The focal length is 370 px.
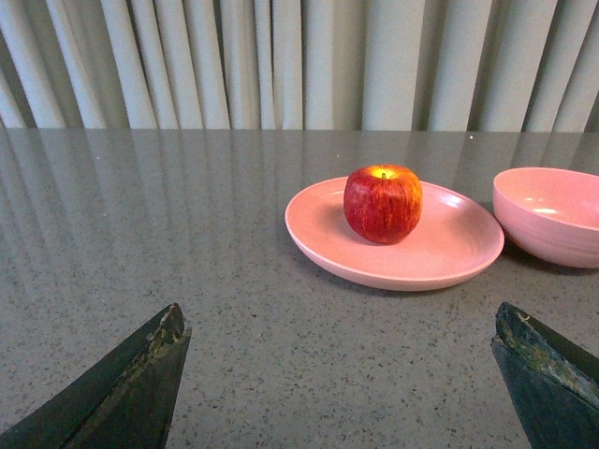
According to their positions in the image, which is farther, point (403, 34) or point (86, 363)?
point (403, 34)

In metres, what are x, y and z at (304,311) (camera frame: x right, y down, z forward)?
(0.004, 0.059, 0.273)

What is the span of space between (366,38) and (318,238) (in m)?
0.473

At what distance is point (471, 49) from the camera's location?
63.6cm

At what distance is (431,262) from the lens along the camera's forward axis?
324 millimetres

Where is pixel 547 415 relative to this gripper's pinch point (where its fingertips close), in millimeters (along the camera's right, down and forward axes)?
(45, 19, -22)

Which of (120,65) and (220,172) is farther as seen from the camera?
(120,65)

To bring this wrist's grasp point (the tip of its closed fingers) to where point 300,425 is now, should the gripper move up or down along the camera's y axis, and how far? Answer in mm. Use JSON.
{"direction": "down", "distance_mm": 82}

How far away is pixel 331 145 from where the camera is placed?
63.4 centimetres

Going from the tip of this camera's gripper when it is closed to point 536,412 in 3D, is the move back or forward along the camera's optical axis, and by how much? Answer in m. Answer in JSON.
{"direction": "back", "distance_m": 0.019}

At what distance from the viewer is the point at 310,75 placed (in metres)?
0.665

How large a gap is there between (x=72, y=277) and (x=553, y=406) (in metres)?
0.331

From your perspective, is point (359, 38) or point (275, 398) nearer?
point (275, 398)

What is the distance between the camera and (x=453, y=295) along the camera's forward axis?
292 mm

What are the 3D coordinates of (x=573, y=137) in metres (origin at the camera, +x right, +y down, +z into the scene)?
(0.512, -0.174, 0.691)

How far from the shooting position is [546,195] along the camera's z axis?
386 mm

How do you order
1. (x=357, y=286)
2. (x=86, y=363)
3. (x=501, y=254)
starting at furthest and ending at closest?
(x=501, y=254)
(x=357, y=286)
(x=86, y=363)

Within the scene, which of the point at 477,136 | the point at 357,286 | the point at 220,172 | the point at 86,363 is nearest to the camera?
the point at 86,363

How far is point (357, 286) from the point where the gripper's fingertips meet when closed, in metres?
0.203

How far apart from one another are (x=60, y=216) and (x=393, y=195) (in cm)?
34.7

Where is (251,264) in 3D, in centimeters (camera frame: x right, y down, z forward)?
(-4.2, 3.0, 32.6)

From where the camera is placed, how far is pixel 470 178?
1.689 ft

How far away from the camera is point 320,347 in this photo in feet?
0.801

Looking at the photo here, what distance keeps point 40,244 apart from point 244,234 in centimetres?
19.2

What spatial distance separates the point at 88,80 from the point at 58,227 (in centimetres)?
39.5

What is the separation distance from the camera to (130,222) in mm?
390

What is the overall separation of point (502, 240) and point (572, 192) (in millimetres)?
138
